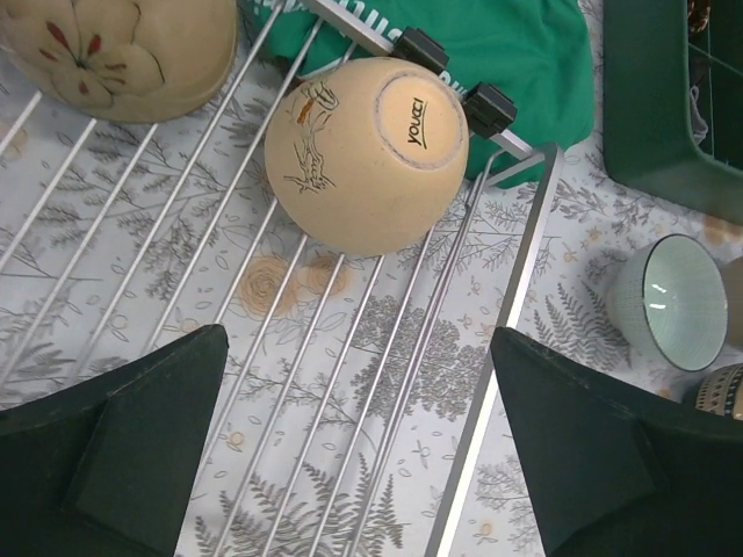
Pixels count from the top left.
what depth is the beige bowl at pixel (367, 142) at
20.5 cm.
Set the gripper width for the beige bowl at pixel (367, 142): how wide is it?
10.3 cm.
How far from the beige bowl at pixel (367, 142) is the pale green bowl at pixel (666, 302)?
35.5 cm.
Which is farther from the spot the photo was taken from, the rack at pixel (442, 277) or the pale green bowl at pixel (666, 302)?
The pale green bowl.
